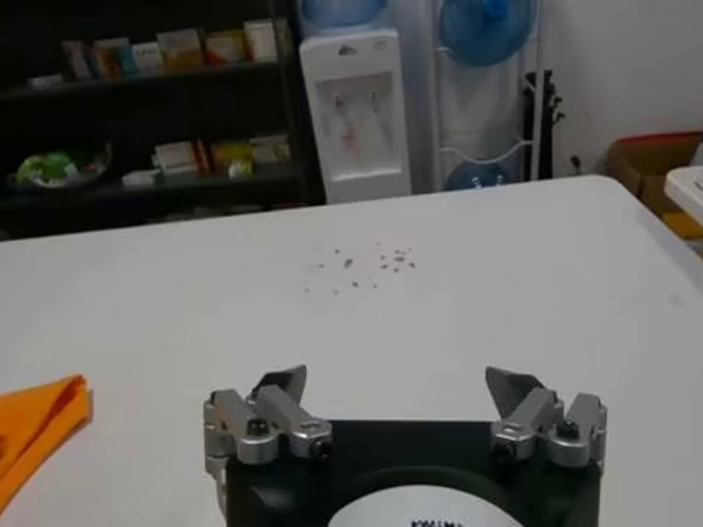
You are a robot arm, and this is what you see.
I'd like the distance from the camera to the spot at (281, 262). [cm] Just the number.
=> 54
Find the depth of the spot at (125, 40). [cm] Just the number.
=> 173
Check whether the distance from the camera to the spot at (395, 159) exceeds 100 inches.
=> no
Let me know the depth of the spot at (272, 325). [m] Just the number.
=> 0.44
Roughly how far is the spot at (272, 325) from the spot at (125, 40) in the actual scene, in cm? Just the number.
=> 171
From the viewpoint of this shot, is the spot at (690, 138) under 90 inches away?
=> yes
